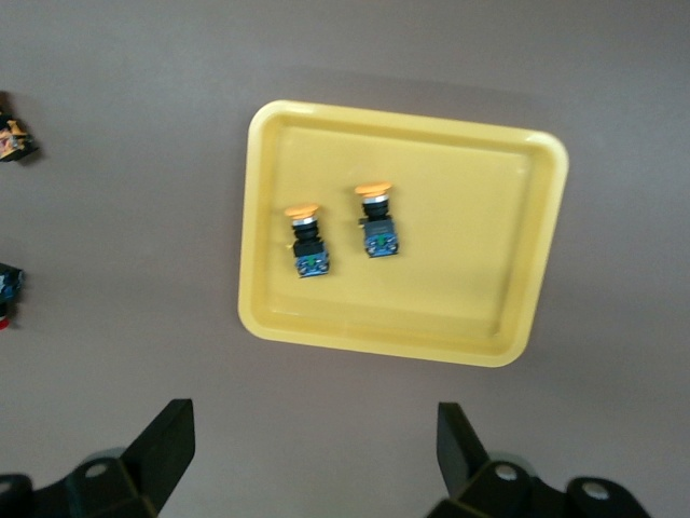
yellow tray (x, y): [475, 281]
